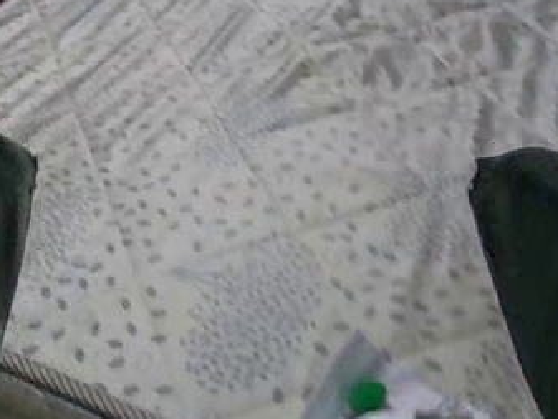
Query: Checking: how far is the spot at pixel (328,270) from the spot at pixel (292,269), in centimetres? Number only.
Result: 2.1
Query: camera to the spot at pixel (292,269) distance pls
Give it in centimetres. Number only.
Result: 40.7
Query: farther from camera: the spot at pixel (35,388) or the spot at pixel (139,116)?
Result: spot at pixel (139,116)
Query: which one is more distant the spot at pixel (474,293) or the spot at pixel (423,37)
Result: spot at pixel (423,37)
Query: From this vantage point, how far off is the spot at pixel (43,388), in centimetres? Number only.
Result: 35.8
